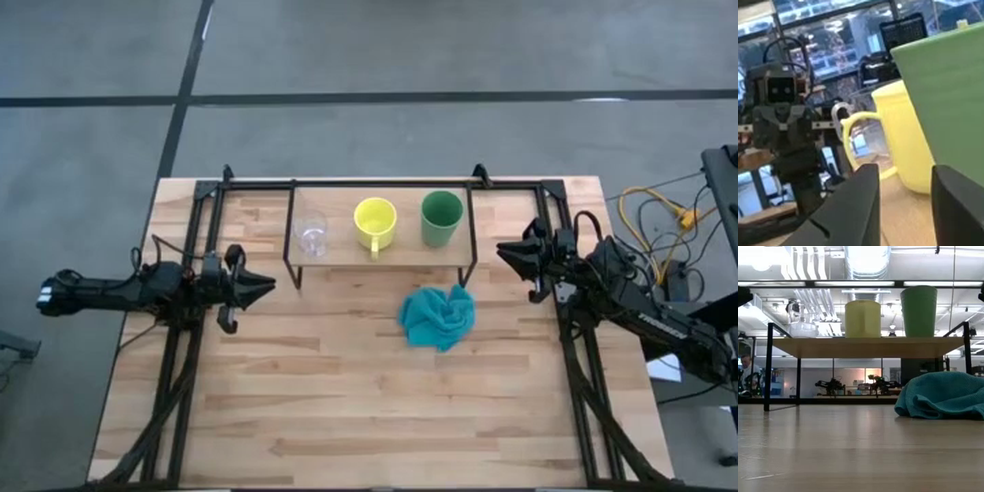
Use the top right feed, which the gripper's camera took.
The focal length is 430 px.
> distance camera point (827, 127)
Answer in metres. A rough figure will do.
0.62 metres
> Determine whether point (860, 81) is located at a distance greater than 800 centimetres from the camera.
no
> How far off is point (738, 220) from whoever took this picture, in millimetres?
882 millimetres
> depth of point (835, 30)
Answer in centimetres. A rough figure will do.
458 centimetres
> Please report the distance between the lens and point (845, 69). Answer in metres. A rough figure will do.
4.64 metres
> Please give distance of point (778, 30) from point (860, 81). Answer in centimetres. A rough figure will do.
103 centimetres
